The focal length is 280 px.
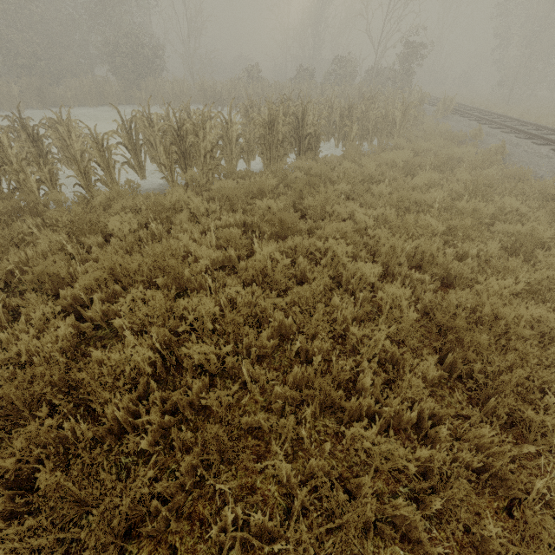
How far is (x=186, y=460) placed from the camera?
2.35 meters

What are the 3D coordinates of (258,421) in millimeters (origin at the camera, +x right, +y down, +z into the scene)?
(-184, 1417, 2740)

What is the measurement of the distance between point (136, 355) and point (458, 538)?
3.19 metres

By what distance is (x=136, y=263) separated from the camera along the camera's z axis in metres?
3.94

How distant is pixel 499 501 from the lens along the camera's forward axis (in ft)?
7.73

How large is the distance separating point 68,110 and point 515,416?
39.7 ft

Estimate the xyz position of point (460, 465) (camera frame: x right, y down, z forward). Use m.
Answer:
(1.47, 1.51, 2.23)

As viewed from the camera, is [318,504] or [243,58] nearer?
[318,504]

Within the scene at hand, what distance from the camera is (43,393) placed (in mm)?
2795

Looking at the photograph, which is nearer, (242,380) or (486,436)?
(486,436)

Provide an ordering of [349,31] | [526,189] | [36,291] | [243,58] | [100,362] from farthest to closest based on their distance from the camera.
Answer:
[243,58] > [349,31] > [526,189] > [36,291] > [100,362]

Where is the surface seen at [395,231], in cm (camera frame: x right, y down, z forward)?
(221, -85, 518)

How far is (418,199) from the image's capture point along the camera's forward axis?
21.8 ft

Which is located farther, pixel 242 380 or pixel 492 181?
pixel 492 181

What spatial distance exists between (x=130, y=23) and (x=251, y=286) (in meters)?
29.0

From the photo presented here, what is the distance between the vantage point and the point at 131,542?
6.94ft

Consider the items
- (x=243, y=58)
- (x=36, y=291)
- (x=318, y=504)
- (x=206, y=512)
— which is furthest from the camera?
(x=243, y=58)

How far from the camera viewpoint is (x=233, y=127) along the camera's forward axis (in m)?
8.32

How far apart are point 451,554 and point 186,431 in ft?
7.79

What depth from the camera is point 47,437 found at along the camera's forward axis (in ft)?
7.77

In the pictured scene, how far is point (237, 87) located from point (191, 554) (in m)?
23.5

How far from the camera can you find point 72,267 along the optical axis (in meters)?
4.29

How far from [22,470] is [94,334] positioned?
1.67 m
